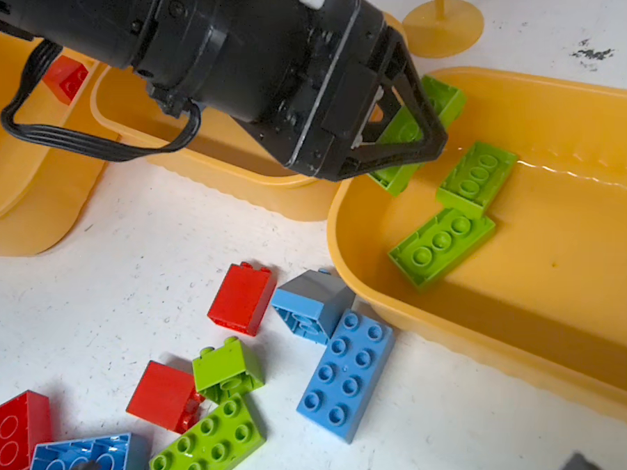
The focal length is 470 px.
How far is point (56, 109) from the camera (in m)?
0.489
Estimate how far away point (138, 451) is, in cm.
27.8
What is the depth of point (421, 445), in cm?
25.9
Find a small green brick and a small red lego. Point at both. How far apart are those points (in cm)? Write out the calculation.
Small green brick: pixel (431, 253), depth ≈ 29.8 cm
Small red lego: pixel (166, 397), depth ≈ 29.0 cm
Offset in the image plane ≈ 18.5 cm
Depth offset = 29.8 - 29.0 = 0.8 cm
Total distance = √(offset in the image plane² + depth offset²) = √(18.5² + 0.8²) = 18.5 cm
